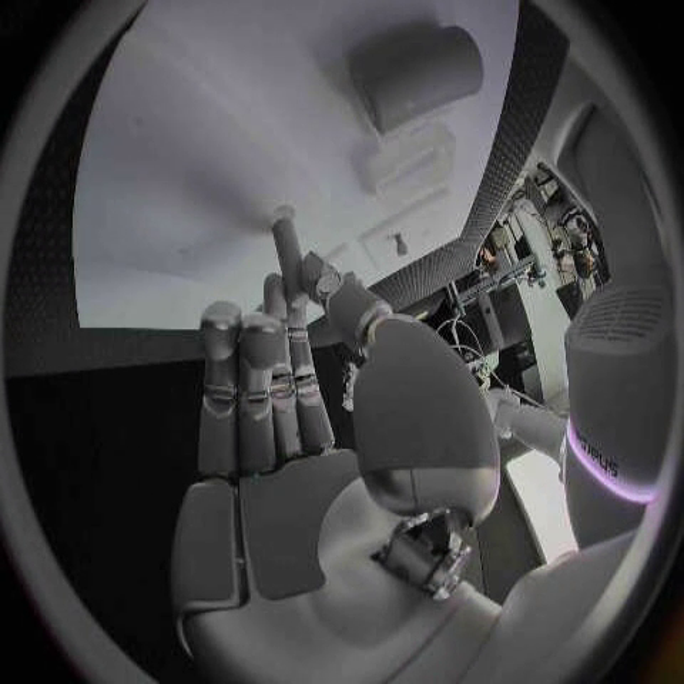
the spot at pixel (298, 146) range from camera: 3.5 in
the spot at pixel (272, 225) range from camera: 5.4 in
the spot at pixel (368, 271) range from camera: 11.2 in
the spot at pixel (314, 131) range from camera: 3.3 in
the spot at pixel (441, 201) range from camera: 7.1 in
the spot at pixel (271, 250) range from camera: 6.4 in
